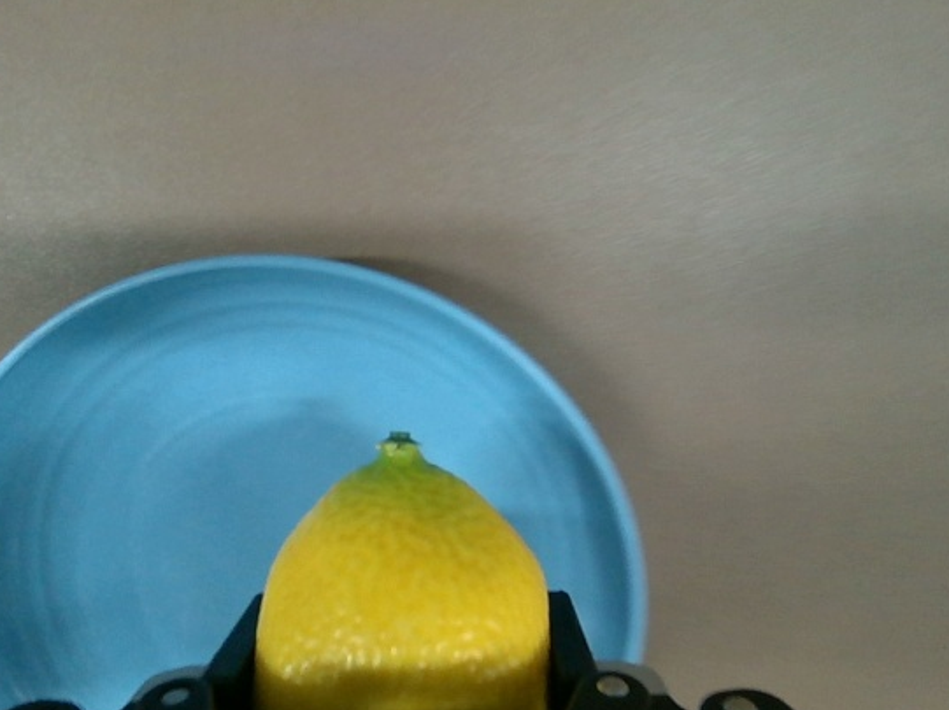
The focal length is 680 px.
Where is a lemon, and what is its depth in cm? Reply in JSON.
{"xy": [404, 621], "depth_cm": 11.0}
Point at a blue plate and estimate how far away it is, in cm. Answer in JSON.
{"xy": [130, 465], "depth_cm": 19.2}
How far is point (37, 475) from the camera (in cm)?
18.4
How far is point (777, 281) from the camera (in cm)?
19.1
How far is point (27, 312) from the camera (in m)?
0.194
